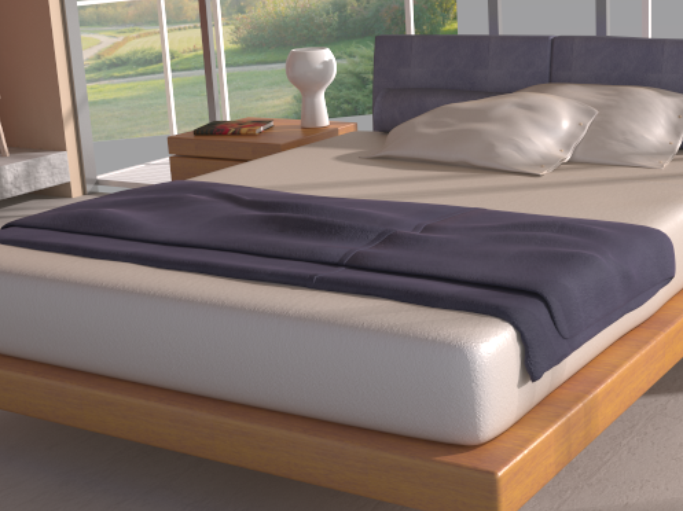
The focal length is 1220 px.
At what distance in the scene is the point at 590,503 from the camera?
2997mm

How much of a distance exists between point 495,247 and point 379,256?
30 cm

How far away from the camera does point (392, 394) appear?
8.72ft

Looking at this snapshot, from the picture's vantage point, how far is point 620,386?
9.91 ft

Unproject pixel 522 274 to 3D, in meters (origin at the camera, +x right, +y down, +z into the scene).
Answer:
(0.43, 0.04, 2.86)

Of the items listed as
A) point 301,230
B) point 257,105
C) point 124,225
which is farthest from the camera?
point 257,105

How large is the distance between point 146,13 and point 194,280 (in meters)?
21.2

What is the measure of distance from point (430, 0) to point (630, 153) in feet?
70.0

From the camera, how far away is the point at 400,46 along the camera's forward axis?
203 inches

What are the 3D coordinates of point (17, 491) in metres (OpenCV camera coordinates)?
(-0.86, 0.63, 3.32)

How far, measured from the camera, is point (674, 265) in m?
3.29

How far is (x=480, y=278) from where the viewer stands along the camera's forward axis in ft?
9.38

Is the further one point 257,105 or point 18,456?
point 257,105

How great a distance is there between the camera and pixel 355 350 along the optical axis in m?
2.69

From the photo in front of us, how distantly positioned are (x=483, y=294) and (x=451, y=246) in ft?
1.23

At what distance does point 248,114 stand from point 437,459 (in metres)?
22.2

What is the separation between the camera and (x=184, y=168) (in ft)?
17.6

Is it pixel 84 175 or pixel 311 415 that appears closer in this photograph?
pixel 311 415

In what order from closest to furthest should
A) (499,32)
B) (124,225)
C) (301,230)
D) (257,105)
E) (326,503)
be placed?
(326,503) → (301,230) → (124,225) → (499,32) → (257,105)

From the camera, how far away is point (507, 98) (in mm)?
4433

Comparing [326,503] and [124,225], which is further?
[124,225]

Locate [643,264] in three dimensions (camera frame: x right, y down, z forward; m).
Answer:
(0.79, 0.02, 3.15)

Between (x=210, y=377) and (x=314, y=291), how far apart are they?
32 cm
